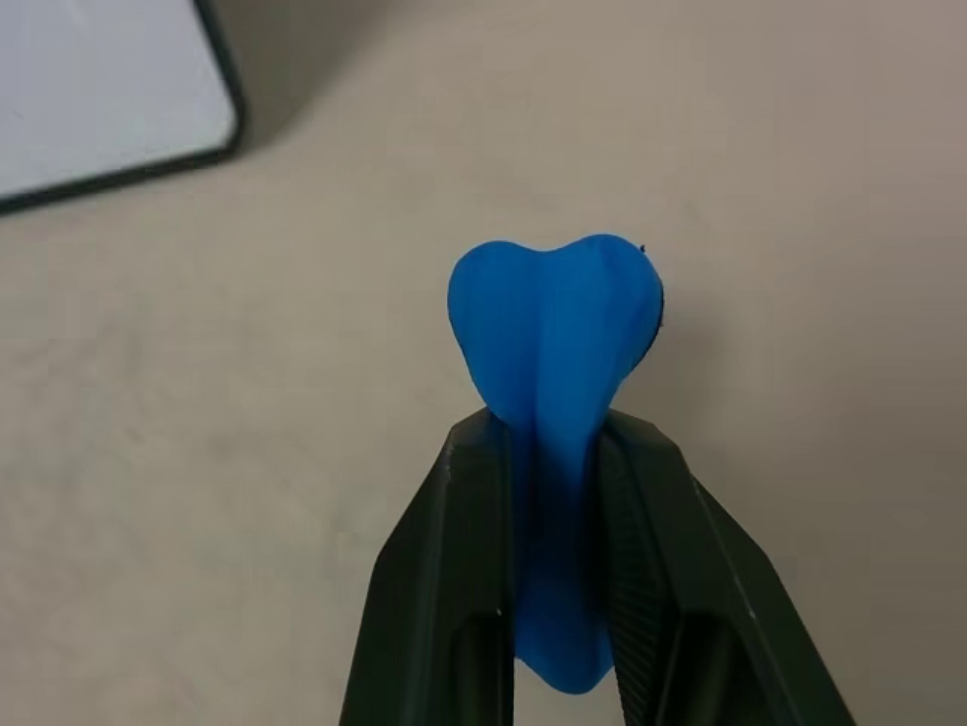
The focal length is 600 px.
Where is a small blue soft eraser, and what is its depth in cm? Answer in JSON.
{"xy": [559, 392], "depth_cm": 8.5}
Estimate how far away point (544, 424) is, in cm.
8.4
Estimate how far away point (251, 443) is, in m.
0.133
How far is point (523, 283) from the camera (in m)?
0.090
